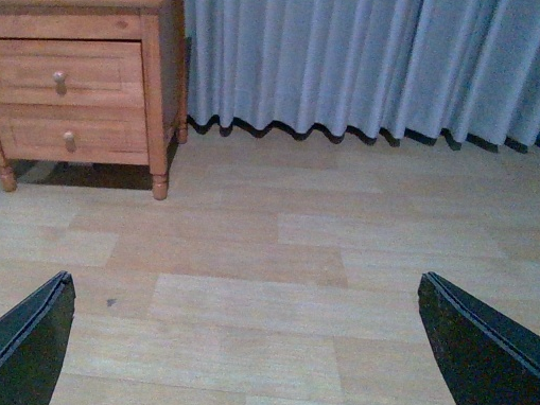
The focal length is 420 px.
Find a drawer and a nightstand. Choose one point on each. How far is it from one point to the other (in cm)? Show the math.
Drawer: pixel (58, 72), depth ≈ 91.7 cm
Nightstand: pixel (75, 60), depth ≈ 90.3 cm
Gap in the image plane ≈ 4.7 cm
Depth gap = 91.7 - 90.3 = 1.4 cm
Total distance = √(gap in the image plane² + depth gap²) = √(4.7² + 1.4²) = 4.9 cm
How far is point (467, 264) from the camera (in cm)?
92.7
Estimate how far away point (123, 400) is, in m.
0.644
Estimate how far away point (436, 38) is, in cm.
110.4
